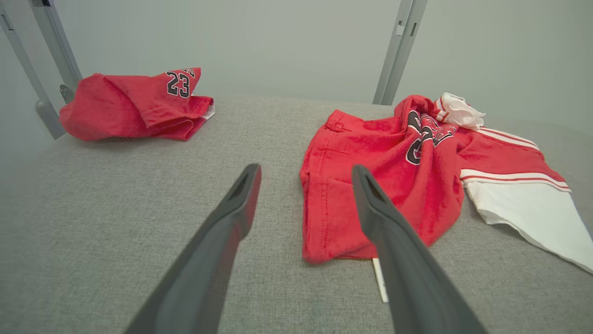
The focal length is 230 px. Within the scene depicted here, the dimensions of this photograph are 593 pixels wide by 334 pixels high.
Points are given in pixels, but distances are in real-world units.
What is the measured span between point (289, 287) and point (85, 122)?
28.6 cm

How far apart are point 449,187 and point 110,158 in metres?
0.375

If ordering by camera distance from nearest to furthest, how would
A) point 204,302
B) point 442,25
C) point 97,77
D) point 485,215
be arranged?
point 204,302
point 485,215
point 97,77
point 442,25

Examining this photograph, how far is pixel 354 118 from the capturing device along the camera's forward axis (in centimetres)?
35.4

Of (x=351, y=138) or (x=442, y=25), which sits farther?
(x=442, y=25)

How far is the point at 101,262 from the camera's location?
0.169 metres

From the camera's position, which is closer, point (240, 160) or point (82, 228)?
point (82, 228)

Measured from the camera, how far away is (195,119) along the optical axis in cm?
32.8

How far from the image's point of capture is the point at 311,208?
200mm

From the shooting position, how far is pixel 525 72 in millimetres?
711

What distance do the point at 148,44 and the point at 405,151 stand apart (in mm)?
766

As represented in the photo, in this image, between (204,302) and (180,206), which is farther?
(180,206)

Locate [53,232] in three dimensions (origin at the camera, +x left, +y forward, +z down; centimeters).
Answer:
(20.8, 18.2, 6.2)

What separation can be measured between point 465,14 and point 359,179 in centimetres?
81.7

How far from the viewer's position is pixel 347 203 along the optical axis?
206mm

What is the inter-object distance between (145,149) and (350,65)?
62.3 cm

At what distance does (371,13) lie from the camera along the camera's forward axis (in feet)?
2.033

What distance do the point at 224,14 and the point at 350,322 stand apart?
73.2 cm

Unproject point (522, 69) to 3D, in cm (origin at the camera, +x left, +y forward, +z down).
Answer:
(-74.1, 70.4, -29.8)

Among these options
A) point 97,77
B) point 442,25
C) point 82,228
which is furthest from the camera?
point 442,25

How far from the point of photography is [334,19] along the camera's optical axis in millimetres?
628

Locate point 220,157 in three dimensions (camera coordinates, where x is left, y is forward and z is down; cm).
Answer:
(9.1, 27.1, -0.3)

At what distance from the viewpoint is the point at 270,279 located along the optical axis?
171 millimetres
